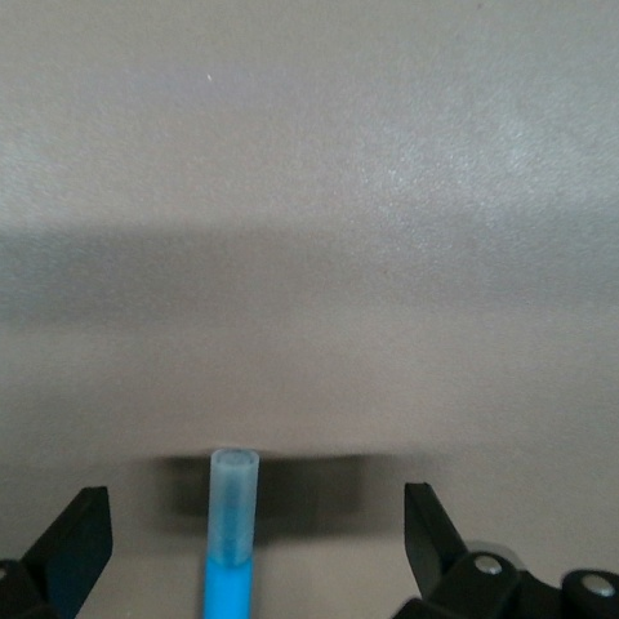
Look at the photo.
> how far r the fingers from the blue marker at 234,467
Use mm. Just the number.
13
